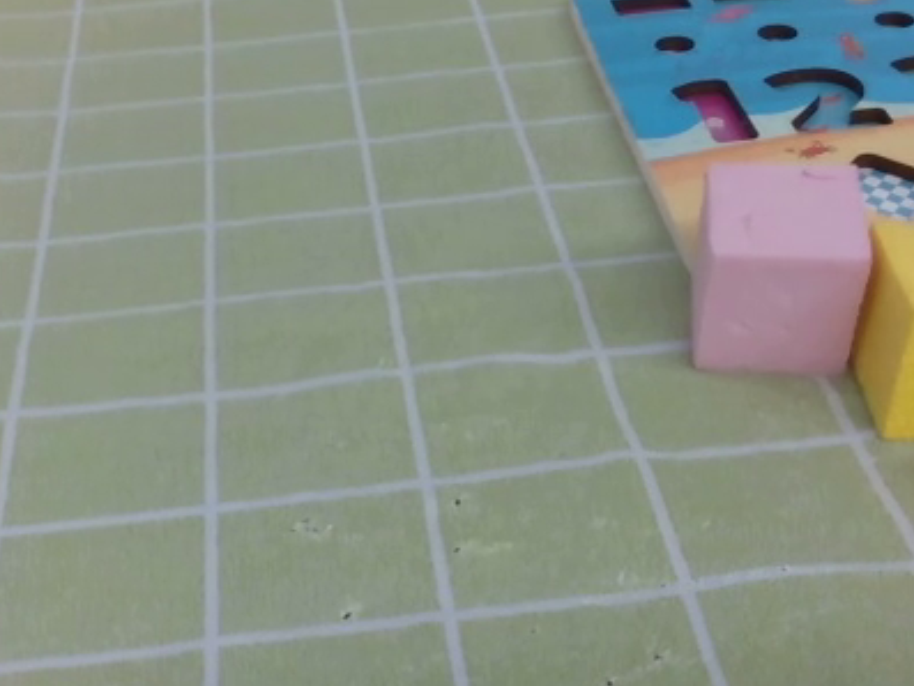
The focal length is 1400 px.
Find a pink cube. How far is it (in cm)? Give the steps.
Pixel: (781, 261)
Edges: (777, 372), (786, 165)
Size in the image = sqrt((786 - 777)^2 + (372 - 165)^2) = 207 px
Physical size: about 5.5 cm
Depth = focal length * physical size / size in the image = 1400 * 5.5 / 207 = 37.2 cm
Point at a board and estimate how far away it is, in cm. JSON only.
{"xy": [864, 61], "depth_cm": 48.7}
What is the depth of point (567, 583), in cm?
31.2
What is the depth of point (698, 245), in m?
0.376
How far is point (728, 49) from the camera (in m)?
0.500
